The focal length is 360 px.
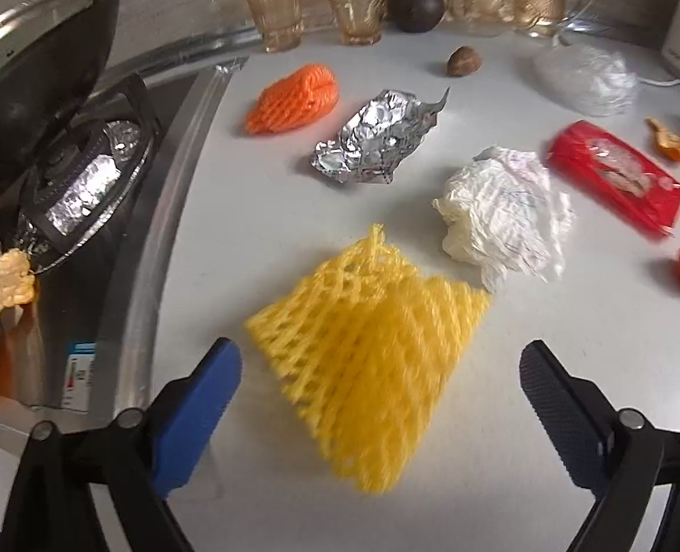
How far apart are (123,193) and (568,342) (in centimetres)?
33.3

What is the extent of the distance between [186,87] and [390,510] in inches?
16.78

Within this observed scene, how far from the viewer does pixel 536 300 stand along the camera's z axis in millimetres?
168

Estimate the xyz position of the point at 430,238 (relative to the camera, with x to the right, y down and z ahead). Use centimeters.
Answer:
(5.2, -2.1, 19.8)

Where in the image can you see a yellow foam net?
[368,354]

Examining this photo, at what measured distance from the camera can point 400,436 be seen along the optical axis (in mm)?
113

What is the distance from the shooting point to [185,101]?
1.050 feet

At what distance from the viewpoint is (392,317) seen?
123 millimetres

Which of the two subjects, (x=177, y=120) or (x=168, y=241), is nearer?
(x=168, y=241)

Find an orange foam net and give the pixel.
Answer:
[296, 97]

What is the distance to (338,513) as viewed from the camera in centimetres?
13.2

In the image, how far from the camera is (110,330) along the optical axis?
0.609 ft

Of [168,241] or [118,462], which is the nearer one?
[118,462]

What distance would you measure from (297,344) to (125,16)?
0.53m

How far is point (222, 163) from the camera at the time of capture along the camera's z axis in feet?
0.87

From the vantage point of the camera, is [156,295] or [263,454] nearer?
[263,454]

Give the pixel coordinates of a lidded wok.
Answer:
(10, 106)

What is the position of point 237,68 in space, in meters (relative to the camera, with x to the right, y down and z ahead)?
(-0.130, -0.244, 0.363)

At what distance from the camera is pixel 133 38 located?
0.37 m

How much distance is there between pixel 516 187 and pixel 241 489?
206 millimetres

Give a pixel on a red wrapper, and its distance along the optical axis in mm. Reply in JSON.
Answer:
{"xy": [617, 175], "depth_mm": 194}
